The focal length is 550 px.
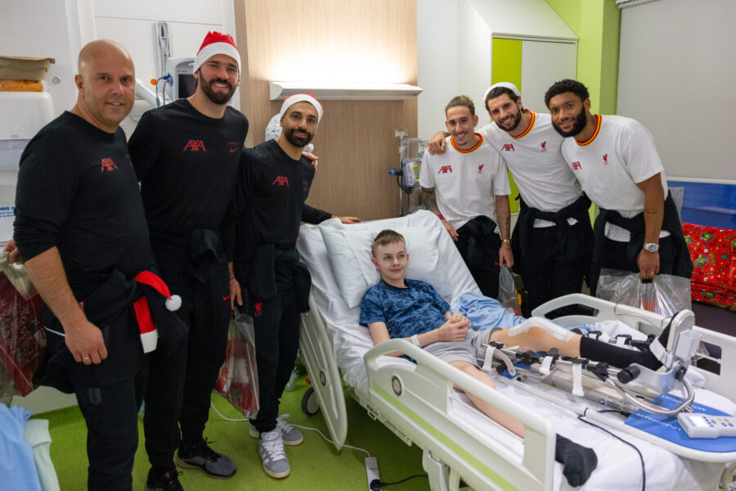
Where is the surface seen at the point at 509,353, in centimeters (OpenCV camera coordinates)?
(56, 43, 219)

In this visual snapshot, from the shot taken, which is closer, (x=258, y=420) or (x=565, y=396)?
(x=565, y=396)

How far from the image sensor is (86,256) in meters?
1.73

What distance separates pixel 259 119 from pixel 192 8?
0.91 meters

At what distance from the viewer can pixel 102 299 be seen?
1.74 metres

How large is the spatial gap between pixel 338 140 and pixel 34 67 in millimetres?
1713

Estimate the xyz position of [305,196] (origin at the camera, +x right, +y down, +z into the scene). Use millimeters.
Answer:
(-298, -232, 2623)

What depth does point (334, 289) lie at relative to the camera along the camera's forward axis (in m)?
2.77

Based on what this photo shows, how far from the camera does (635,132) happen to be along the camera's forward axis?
103 inches

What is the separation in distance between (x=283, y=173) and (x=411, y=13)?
1943mm

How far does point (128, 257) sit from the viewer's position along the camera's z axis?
1826 millimetres

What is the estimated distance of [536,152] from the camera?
3.00 meters

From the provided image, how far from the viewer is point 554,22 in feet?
15.3

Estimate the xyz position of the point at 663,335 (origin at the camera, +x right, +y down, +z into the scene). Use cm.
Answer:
(101, 31, 188)

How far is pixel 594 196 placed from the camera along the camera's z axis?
2834mm

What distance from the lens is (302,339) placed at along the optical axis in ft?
9.30

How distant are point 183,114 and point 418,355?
1274mm

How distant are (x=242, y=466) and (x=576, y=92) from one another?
2.40 metres

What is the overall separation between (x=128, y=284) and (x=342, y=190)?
79.6 inches

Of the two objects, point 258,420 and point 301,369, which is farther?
point 301,369

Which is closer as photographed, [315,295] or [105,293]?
[105,293]

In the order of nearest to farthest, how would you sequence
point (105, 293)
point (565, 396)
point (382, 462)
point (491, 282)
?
point (105, 293), point (565, 396), point (382, 462), point (491, 282)

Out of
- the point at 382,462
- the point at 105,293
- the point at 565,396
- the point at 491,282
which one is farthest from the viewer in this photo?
the point at 491,282
